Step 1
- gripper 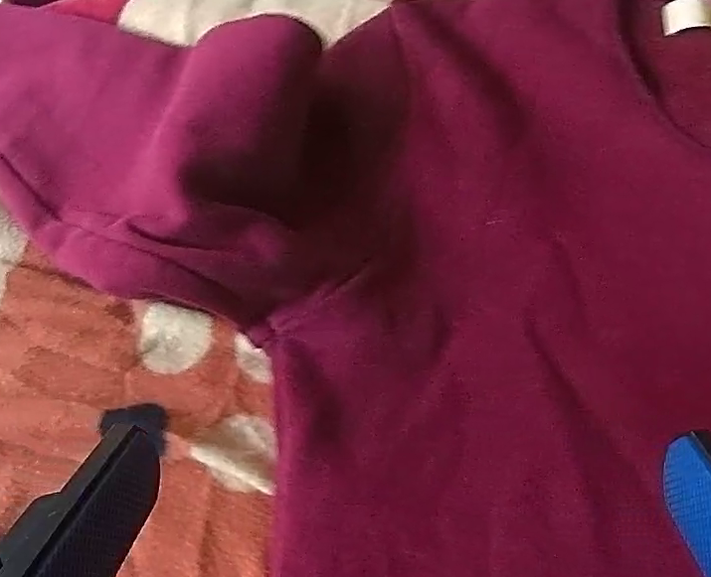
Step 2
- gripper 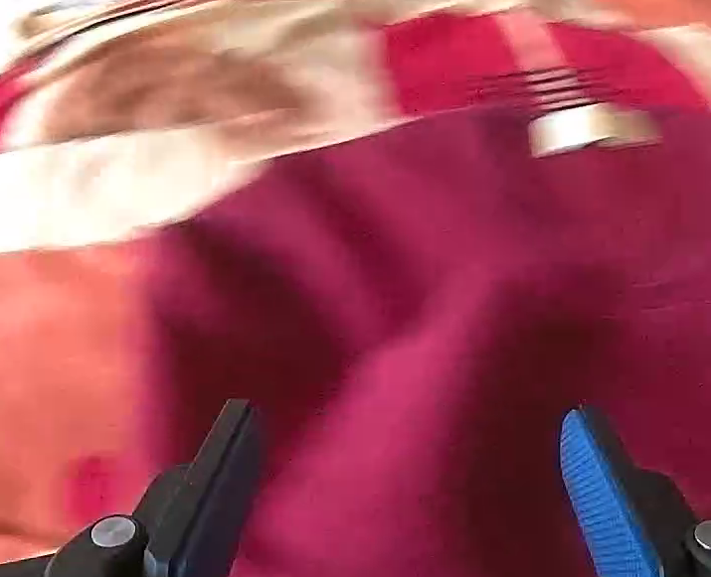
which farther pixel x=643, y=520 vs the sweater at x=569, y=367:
the sweater at x=569, y=367
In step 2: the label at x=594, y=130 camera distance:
10.6 in
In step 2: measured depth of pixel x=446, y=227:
10.2 in
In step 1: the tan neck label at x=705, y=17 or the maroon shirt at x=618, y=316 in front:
the maroon shirt
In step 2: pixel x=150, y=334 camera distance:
8.2 in
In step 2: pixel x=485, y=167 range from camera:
10.5 in
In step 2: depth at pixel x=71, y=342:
10.0 in
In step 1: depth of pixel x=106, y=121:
11.4 in
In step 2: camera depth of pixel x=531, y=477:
7.2 in
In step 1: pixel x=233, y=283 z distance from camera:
8.2 in
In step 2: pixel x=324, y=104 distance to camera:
15.6 in
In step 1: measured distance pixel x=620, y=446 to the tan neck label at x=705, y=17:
8.6 in
